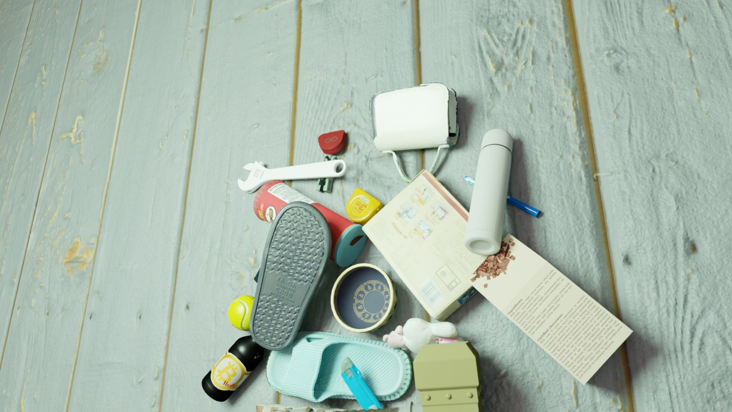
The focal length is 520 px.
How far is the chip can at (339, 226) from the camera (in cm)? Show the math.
Edges: (256, 191), (361, 252)
True size across the line of sight ≈ 22.4 cm
Size in the image = √((361 - 256)² + (252 - 191)²) = 121 px
Depth = focal length × true size / size in the image = 520 × 22.4 / 121 = 96.3 cm
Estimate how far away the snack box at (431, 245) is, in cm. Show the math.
Edges: (396, 195), (473, 294)
True size across the line of sight ≈ 20.7 cm
Size in the image = √((473 - 396)² + (294 - 195)²) = 125 px
Depth = focal length × true size / size in the image = 520 × 20.7 / 125 = 86.1 cm
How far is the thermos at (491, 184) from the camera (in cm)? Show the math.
Edges: (501, 128), (480, 255)
True size across the line of sight ≈ 20.2 cm
Size in the image = √((501 - 480)² + (255 - 128)²) = 129 px
Depth = focal length × true size / size in the image = 520 × 20.2 / 129 = 81.4 cm
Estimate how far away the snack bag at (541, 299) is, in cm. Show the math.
Edges: (487, 256), (605, 362)
True size across the line of sight ≈ 22.6 cm
Size in the image = √((605 - 487)² + (362 - 256)²) = 159 px
Depth = focal length × true size / size in the image = 520 × 22.6 / 159 = 73.9 cm
